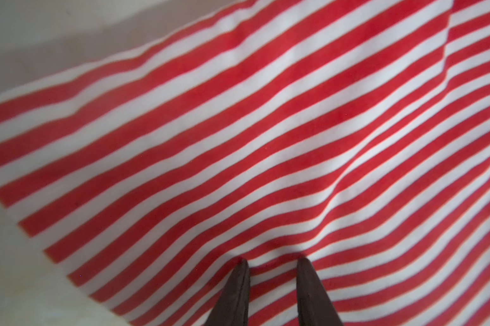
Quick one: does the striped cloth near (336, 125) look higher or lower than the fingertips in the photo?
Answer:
higher
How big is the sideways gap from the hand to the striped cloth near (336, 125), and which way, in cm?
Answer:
2.5 cm to the right
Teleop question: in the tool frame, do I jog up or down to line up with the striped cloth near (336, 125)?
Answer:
up
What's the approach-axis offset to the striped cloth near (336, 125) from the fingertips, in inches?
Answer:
0.6 in
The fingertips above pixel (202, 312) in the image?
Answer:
yes
